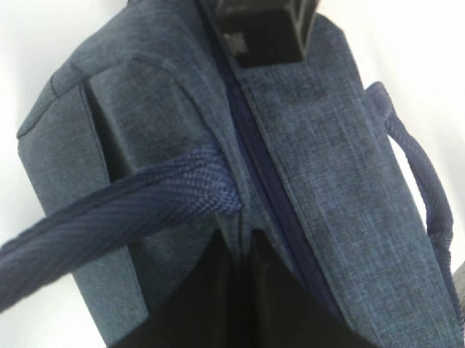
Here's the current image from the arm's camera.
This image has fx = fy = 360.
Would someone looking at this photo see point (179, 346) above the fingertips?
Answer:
no
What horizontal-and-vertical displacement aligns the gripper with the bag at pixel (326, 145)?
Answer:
right 2.9 cm, up 3.5 cm
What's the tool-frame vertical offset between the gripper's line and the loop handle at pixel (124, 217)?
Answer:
up 2.3 cm
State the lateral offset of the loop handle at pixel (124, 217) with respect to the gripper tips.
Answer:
left 3.2 cm
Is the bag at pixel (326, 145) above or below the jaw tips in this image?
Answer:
above
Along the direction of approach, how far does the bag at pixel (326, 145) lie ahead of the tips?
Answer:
1.4 cm
